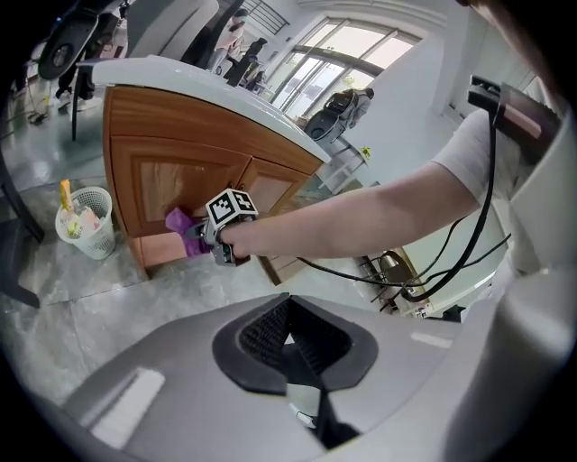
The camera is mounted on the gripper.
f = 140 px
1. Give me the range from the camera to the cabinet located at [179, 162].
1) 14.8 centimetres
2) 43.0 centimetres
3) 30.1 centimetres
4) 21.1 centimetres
4)
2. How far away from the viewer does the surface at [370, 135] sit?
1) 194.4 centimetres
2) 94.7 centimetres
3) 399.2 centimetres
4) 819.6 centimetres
1)
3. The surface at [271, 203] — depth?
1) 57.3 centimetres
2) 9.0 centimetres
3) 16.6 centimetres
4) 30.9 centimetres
1)
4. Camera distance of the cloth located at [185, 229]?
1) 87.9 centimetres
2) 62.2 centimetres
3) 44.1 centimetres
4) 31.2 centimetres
4)
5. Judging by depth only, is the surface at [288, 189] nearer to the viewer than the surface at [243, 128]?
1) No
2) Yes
1)
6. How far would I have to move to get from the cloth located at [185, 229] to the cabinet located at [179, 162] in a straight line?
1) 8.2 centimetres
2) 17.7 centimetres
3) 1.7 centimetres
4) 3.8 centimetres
2)
